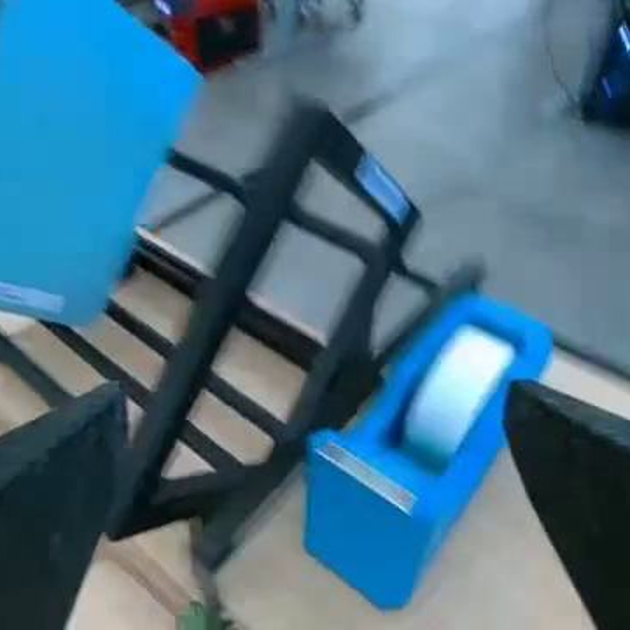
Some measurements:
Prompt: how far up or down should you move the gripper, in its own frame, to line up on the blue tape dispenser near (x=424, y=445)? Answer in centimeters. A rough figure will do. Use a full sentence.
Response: The up/down offset of the blue tape dispenser near (x=424, y=445) from the tool axis, in the tool frame, is 6 cm down.

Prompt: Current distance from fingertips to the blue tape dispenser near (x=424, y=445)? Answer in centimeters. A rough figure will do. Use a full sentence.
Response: The distance from the fingertips to the blue tape dispenser near (x=424, y=445) is 11 cm.

